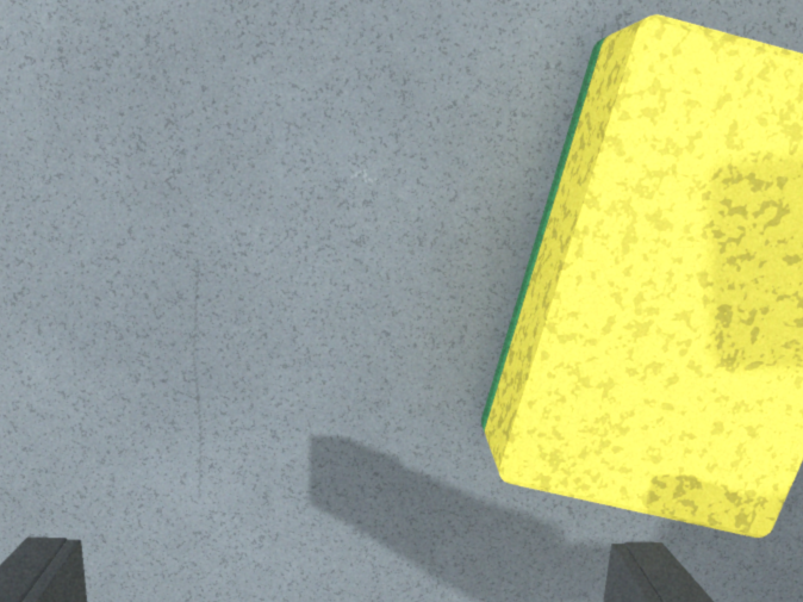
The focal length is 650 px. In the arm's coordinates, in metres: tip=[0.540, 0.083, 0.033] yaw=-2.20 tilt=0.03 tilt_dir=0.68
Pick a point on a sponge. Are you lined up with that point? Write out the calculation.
Sponge: pixel (668, 287)
Where the gripper would land: (360, 416)
Gap right in the picture: about 0.067 m
Gap up in the picture: about 0.047 m
Picture right, in the arm's axes = (cos(yaw), sin(yaw)) = (cos(-2.20), sin(-2.20)) = (-0.589, -0.808)
Picture up, in the arm's axes = (-sin(yaw), cos(yaw)) = (0.808, -0.589)
Move = gap right * picture right + gap up * picture up = 0.067 * (-0.589, -0.808) + 0.047 * (0.808, -0.589) = (-0.001, -0.082) m
Goal = tip + move = (0.540, 0.083) + (-0.001, -0.082) = (0.539, 0.001) m
Length of the move = sqrt((-0.001)^2 + (-0.082)^2) = 0.082 m
Lined up (within 0.02 m)? 0.082 >= 0.02, so no
